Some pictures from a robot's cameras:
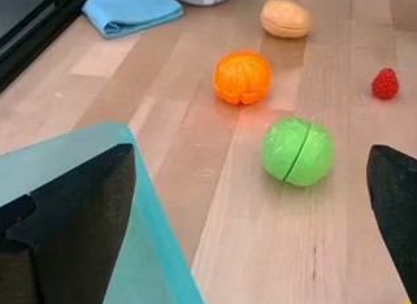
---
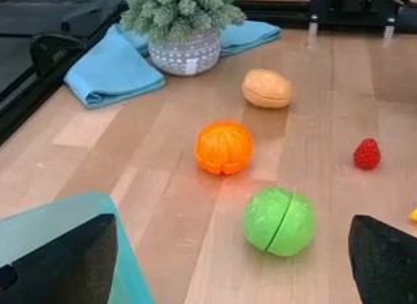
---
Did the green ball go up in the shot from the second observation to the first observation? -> yes
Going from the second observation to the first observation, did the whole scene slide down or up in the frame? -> up
